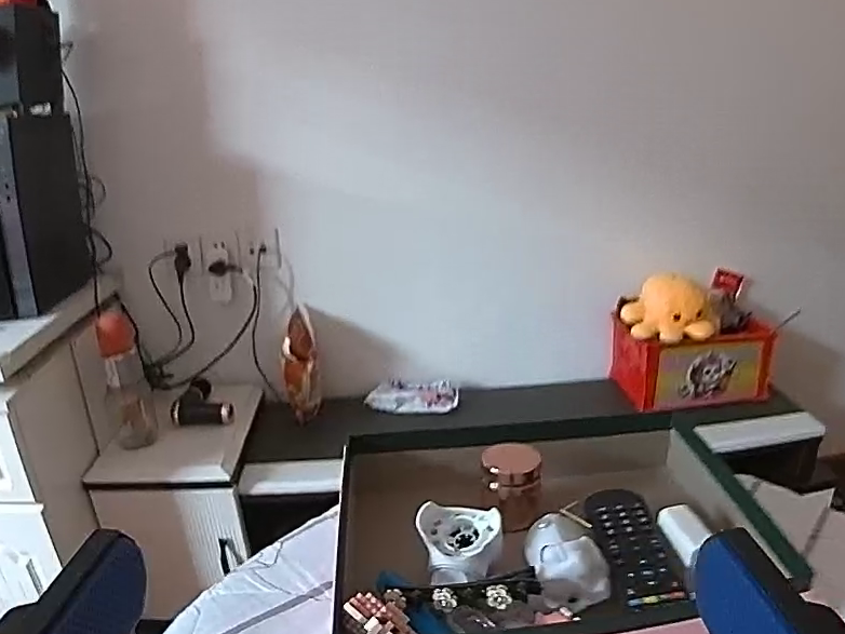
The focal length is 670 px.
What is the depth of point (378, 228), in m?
1.38
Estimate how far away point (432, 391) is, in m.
1.43
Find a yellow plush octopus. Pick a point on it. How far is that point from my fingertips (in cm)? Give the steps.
Where the fingertips would meet: at (413, 515), depth ≈ 13.1 cm
Yellow plush octopus: at (673, 310), depth ≈ 126.6 cm
Ahead = object depth − fingertip depth = 126.6 − 13.1 = 113.5 cm
Right of the fingertips ≈ 52.1 cm
Down from the fingertips ≈ -9.8 cm
Distance = √(ahead² + right² + down²) = √(113.5² + 52.1² + (-9.8)²) = 125.3 cm
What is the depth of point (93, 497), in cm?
111.4
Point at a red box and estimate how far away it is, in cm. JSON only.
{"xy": [721, 368], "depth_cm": 129.6}
